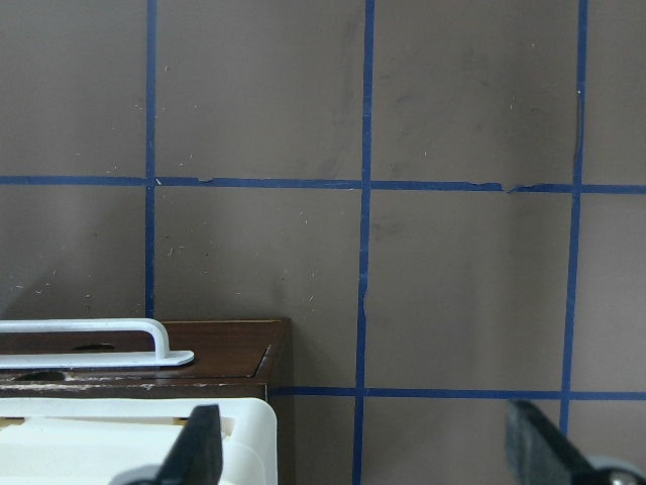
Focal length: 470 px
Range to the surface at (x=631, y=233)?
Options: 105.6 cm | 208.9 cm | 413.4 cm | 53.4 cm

53.4 cm

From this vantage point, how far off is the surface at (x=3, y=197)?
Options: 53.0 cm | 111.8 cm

53.0 cm

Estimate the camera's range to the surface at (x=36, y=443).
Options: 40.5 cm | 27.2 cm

27.2 cm

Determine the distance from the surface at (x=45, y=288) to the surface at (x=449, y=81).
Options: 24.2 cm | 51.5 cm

51.5 cm

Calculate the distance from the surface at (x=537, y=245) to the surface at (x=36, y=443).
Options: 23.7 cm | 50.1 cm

50.1 cm

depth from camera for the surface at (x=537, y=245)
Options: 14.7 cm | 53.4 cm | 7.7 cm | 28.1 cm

53.4 cm

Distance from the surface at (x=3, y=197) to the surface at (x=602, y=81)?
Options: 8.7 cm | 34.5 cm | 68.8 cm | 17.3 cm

68.8 cm

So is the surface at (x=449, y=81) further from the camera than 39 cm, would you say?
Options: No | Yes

Yes

